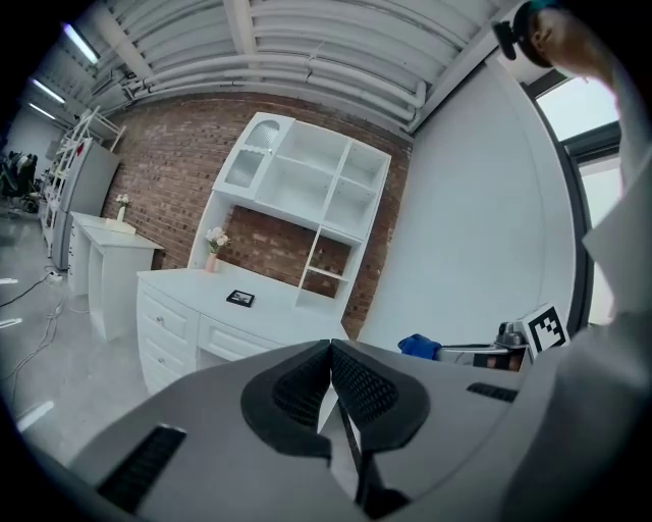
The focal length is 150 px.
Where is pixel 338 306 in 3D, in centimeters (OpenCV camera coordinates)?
(5.4, 27.0, 95.0)

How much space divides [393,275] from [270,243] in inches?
37.48

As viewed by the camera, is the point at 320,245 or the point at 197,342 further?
the point at 320,245

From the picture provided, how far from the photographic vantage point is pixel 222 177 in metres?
0.758

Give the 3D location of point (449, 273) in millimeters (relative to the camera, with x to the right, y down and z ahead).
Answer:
(592, 50, 654)

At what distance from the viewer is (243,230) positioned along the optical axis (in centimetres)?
108.7

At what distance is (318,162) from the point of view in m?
1.070

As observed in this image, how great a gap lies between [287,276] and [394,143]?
5.340 ft

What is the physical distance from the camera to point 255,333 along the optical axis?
1.567 ft

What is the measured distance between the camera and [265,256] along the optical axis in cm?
111.7

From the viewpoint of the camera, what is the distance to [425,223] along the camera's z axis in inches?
36.15

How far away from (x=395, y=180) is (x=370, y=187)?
0.353m

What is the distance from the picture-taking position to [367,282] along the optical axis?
4.074 feet

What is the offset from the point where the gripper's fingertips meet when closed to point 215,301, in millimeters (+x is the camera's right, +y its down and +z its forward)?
(-486, 104, 439)

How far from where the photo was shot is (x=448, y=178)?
0.775 metres

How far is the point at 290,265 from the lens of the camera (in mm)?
1148

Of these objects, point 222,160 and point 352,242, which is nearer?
point 352,242

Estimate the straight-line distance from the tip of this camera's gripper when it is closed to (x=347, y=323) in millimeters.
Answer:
1220

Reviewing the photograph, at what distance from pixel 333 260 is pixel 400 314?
2.022ft

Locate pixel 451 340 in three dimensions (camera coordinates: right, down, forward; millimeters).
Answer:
(528, 332, 528)

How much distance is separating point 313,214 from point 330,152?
0.518 m

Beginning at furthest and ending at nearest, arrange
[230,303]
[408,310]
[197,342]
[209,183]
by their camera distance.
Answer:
[209,183]
[408,310]
[230,303]
[197,342]

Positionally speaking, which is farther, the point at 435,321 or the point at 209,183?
the point at 209,183

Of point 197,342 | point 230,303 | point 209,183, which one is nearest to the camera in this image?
point 197,342

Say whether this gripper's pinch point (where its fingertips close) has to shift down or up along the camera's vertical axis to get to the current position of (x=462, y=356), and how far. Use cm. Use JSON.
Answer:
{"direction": "down", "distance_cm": 7.4}

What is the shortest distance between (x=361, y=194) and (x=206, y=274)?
1.123 meters

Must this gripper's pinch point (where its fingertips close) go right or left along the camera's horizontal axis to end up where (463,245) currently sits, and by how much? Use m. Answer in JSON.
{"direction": "right", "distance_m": 0.639}
